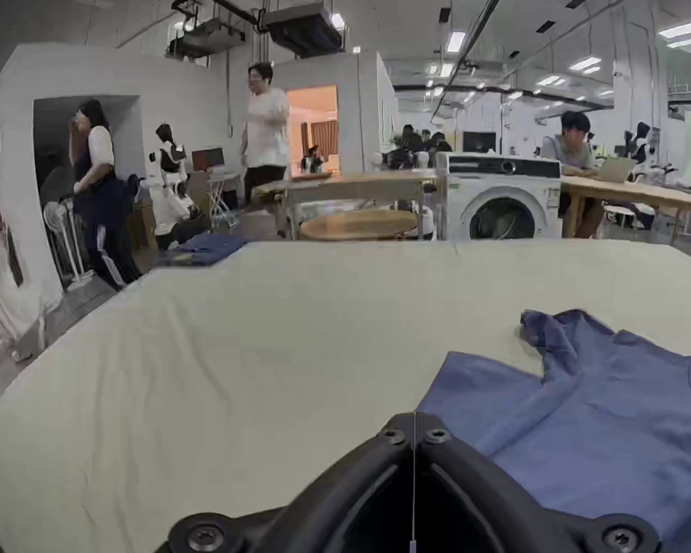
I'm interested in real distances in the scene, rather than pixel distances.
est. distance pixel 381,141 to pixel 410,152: 3.67 metres.
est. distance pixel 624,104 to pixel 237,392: 7.50 metres.
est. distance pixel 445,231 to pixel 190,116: 5.38 metres.
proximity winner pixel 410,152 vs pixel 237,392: Pixel 237,392.
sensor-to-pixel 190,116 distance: 4.60 metres.
